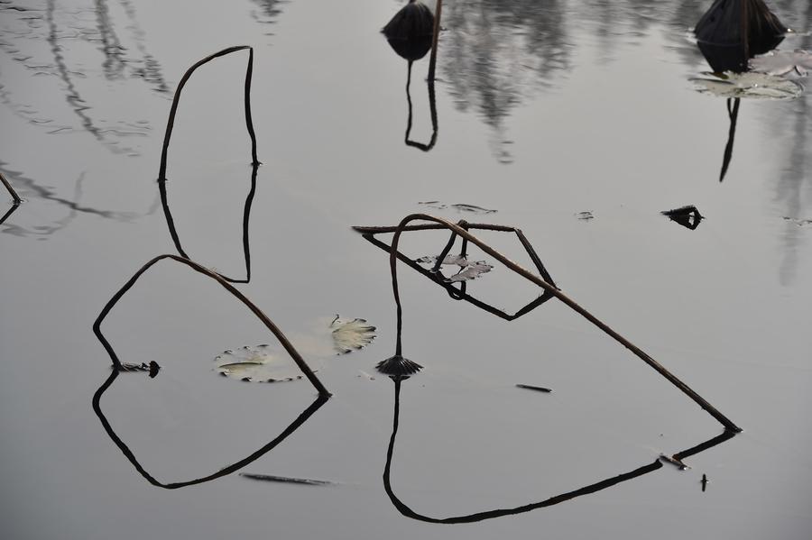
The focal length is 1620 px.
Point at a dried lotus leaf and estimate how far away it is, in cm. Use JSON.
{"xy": [257, 364], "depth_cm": 282.3}
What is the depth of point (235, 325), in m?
2.96
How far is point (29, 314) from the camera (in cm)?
297.9
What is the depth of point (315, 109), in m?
4.17
